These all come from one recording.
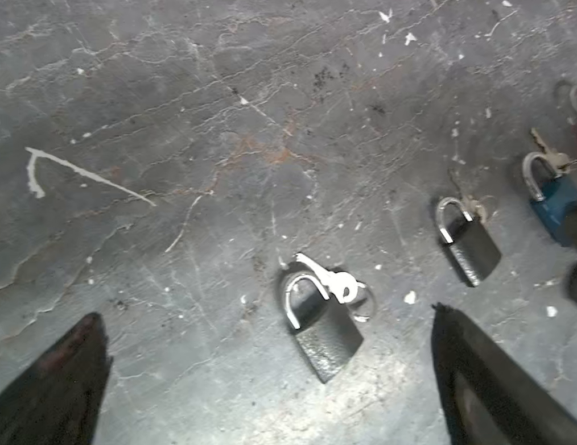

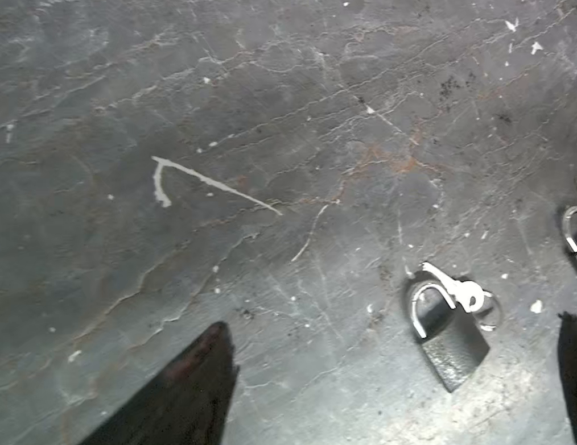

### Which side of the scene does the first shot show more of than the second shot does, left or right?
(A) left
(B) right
B

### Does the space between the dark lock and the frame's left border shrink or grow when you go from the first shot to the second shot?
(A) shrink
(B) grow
B

